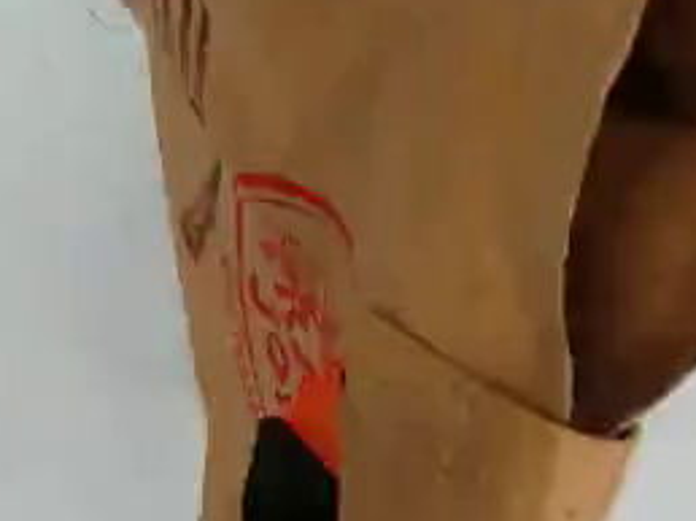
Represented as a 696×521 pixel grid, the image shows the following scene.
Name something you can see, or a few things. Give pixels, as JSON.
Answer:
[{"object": "bag", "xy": [432, 49]}]

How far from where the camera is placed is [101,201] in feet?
1.506

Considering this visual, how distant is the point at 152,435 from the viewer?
49.6 centimetres

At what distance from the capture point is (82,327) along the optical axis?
47.8 centimetres

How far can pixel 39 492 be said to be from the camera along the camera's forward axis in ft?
1.655

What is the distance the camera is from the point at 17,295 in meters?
0.472

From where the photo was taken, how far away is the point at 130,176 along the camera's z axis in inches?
17.94

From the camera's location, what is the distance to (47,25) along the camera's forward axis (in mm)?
435
